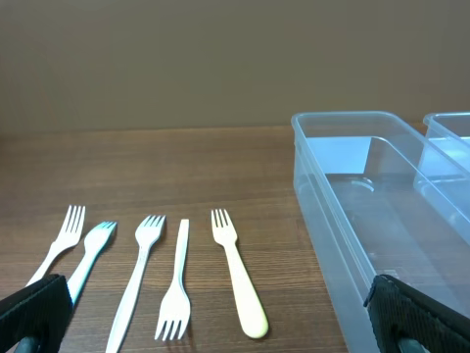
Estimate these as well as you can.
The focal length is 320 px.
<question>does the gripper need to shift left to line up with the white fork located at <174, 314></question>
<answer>Yep.</answer>
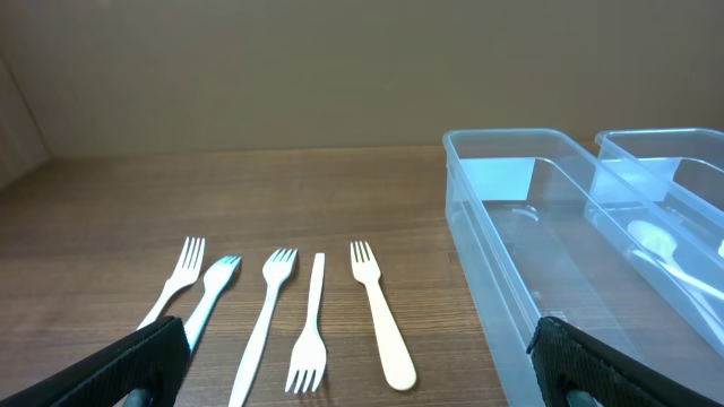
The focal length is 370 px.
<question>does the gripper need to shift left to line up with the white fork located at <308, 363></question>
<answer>Yep.</answer>
